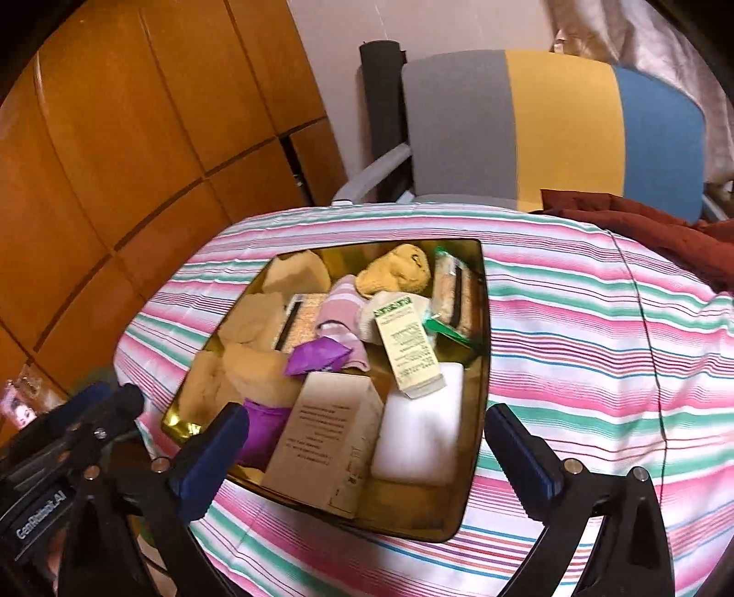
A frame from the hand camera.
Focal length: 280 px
camera depth of the green-printed carton near (408, 354) - 18.9 centimeters
camera range to the spot at (353, 120) - 111.7 centimeters
the white block near (422, 432) z distance from camera - 18.2 centimeters
the pink striped sock near (340, 306) or the beige box near (326, 432) in front - the beige box
camera-to-desk near (574, 322) distance - 22.6 centimeters
3D dist the beige box near (326, 432) to the desk near (574, 322) - 25.0 centimeters
the spot at (226, 497) depth from viewpoint - 19.9 centimeters
